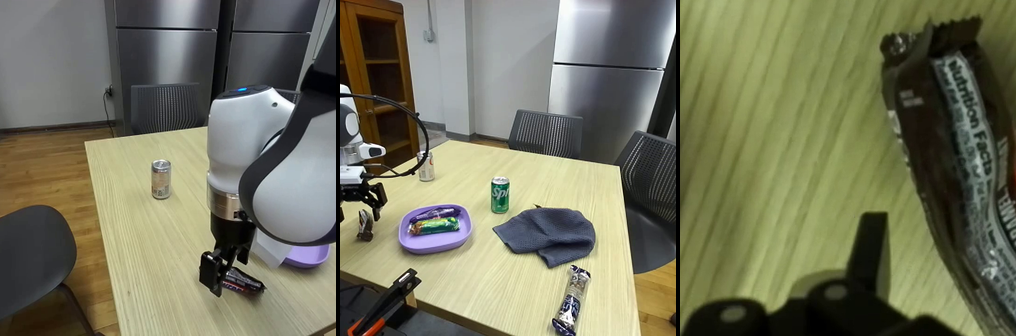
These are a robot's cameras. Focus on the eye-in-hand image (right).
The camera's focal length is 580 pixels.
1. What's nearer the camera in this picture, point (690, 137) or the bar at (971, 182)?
The bar at (971, 182).
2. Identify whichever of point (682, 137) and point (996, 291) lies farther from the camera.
Point (682, 137).
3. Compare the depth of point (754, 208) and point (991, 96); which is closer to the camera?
Point (991, 96).
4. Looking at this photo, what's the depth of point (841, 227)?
0.192 m.
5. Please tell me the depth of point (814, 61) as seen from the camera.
0.180 m.
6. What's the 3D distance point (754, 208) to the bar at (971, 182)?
0.075 m.
